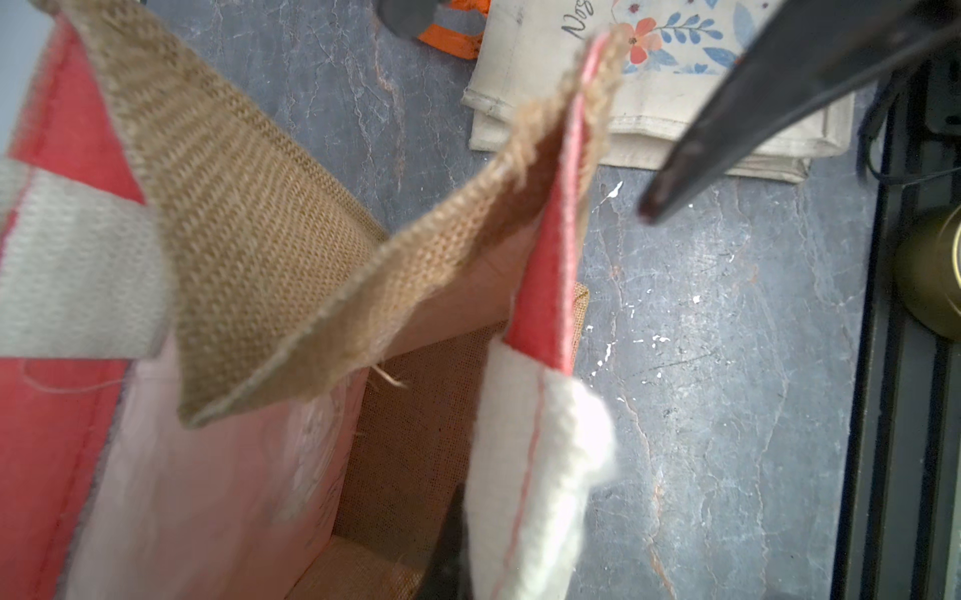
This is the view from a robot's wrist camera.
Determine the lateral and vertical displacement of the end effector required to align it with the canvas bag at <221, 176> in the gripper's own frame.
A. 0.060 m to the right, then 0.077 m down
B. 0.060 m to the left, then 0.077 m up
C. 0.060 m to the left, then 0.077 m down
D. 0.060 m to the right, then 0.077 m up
B.
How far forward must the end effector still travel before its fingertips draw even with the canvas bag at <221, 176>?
0.021 m
